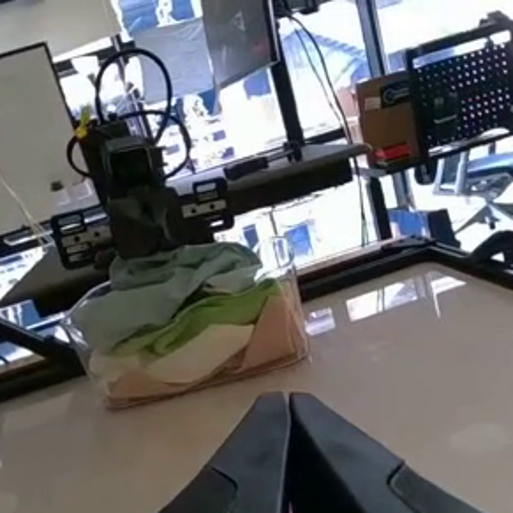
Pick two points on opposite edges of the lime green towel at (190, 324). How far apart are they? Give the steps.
Actual size ≈ 18.0 cm
Opposite edges: (113, 352), (277, 293)
Size in pixels = √((277 − 113)² + (352 − 293)²) = 174 px
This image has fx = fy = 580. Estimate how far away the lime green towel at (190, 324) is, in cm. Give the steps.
Depth = focal length × actual size / size in pixels = 580 × 18.0 / 174 = 60.0 cm
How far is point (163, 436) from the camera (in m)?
0.525
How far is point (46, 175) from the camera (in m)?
3.113
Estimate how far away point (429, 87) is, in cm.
224.3
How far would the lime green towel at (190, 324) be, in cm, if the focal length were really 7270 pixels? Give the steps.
Depth = focal length × actual size / size in pixels = 7270 × 18.0 / 174 = 752.1 cm
